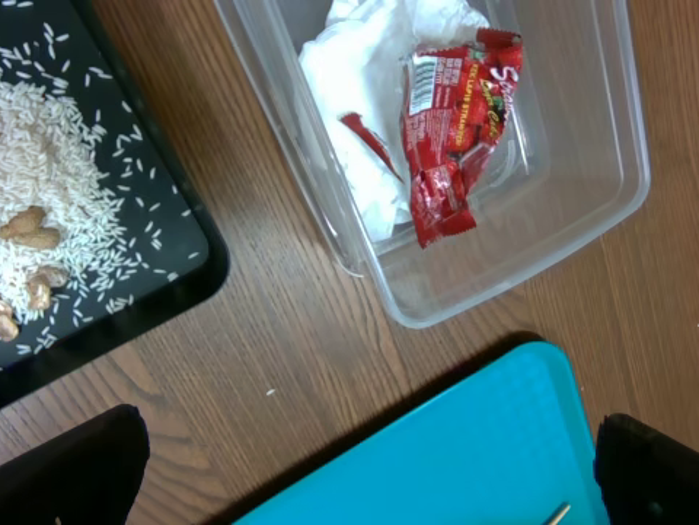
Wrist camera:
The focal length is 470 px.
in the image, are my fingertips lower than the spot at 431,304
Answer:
yep
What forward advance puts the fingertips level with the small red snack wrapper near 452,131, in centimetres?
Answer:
around 21.9 cm
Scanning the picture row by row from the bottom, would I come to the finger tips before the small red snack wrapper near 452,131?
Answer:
yep
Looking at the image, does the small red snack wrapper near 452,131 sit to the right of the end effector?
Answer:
yep
